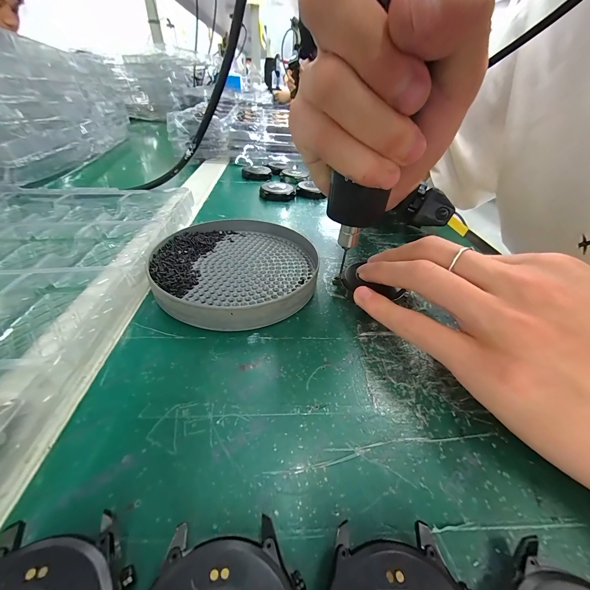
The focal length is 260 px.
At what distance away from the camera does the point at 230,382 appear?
0.411 feet

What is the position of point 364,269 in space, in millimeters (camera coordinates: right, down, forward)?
(48, -17, 178)

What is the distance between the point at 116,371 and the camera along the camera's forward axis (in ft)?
0.409

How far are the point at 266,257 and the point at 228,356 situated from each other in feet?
0.291

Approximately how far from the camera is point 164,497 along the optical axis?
0.089 metres

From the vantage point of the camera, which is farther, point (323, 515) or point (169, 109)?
point (169, 109)

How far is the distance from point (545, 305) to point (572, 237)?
0.174m

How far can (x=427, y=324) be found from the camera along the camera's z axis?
12.7cm

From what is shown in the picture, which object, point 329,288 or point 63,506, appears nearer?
point 63,506

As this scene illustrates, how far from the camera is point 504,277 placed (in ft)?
0.369

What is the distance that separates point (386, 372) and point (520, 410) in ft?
0.175

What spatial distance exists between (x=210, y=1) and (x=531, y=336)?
5.129ft

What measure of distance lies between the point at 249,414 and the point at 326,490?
41 millimetres

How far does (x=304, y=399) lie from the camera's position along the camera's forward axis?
4.75 inches

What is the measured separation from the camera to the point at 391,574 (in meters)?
0.071

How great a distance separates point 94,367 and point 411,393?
0.155 metres

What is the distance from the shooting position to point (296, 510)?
0.292ft

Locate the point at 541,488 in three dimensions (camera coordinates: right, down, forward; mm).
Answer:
(94, 74, 99)

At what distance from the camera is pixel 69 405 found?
11.0cm

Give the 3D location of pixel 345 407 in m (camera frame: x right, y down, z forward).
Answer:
(0.023, 0.052, 0.119)

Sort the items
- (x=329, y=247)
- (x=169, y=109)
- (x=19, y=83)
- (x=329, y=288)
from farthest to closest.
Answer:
(x=169, y=109) > (x=19, y=83) > (x=329, y=247) > (x=329, y=288)

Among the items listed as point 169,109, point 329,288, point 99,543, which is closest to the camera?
point 99,543

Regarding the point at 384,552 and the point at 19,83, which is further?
the point at 19,83
